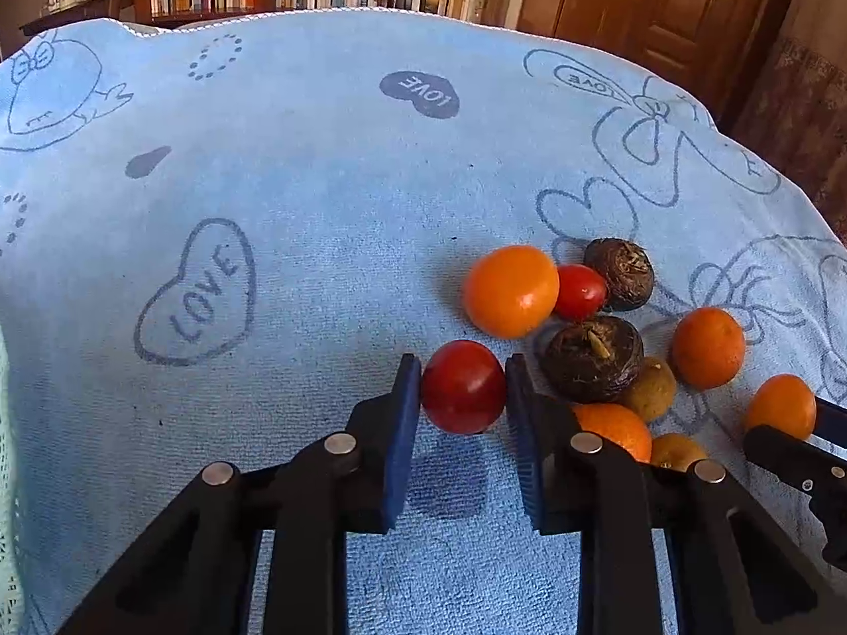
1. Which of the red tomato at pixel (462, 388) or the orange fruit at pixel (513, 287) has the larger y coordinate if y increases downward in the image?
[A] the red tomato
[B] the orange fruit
A
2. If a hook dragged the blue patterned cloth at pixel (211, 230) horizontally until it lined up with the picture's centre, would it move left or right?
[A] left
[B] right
B
